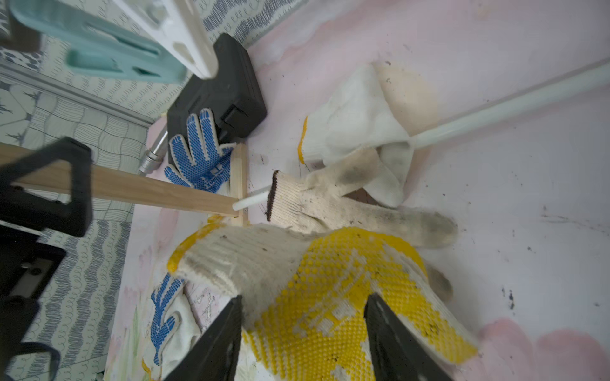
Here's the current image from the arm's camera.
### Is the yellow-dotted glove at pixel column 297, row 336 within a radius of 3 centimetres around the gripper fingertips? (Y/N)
Y

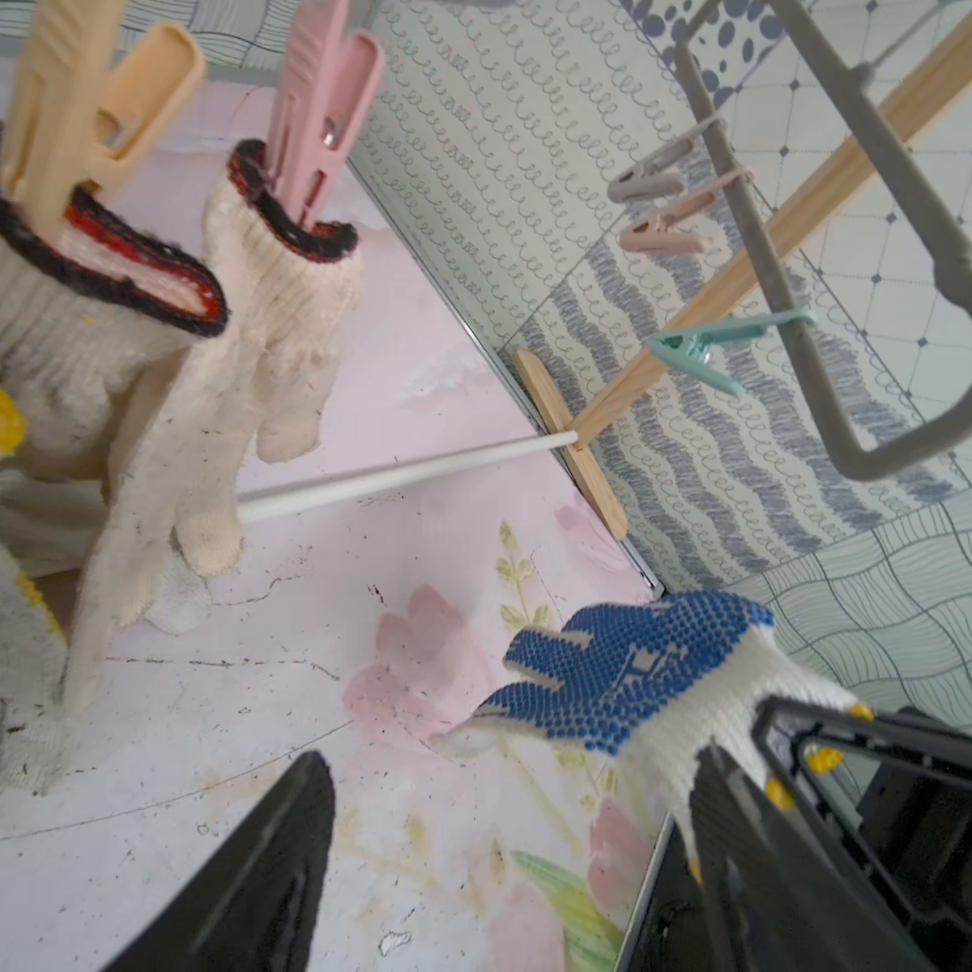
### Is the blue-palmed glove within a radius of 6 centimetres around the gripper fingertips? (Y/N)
N

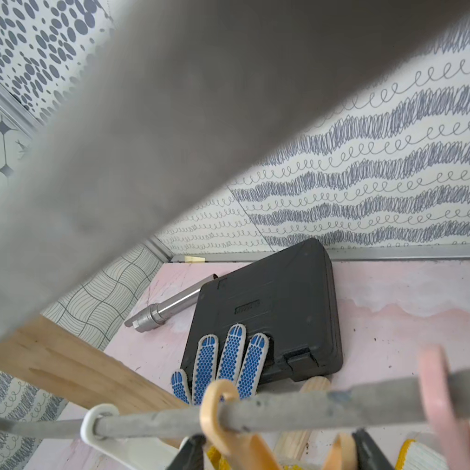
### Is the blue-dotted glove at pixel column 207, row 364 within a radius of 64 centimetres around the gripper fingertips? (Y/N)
Y

